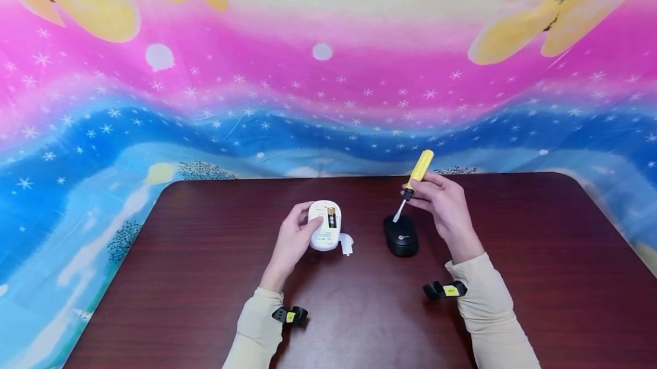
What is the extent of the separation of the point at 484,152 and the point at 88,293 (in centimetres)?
84.0

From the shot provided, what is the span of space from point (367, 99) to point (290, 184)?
1.150 feet

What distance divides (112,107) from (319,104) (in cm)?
38.8

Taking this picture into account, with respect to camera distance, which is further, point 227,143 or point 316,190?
point 316,190

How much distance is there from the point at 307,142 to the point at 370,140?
14.8 centimetres

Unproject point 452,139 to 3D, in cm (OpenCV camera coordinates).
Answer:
(24.6, -10.0, 55.9)

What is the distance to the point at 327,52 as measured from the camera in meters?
0.37

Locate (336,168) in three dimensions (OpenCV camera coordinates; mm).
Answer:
(20, -45, 681)

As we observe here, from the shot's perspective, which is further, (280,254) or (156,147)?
(156,147)

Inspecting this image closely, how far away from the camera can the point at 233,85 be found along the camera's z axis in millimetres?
483

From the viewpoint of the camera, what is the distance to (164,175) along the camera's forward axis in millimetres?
667

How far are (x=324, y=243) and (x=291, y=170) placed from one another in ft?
0.81

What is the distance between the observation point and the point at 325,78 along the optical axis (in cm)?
41.2

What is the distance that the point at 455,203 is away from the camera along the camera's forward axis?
0.43 metres

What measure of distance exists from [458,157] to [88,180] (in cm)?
75.3

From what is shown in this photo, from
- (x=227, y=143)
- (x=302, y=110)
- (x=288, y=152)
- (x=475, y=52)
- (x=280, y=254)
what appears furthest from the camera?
(x=288, y=152)

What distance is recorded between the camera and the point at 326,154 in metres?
0.64

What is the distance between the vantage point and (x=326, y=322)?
482 millimetres

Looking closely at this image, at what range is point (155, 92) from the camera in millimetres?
427

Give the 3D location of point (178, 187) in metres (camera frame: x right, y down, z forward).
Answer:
(-0.388, 0.009, 0.711)

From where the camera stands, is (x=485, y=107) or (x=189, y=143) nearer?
(x=485, y=107)

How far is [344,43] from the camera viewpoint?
0.35m

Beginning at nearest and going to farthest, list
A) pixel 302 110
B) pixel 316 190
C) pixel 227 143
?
1. pixel 302 110
2. pixel 227 143
3. pixel 316 190
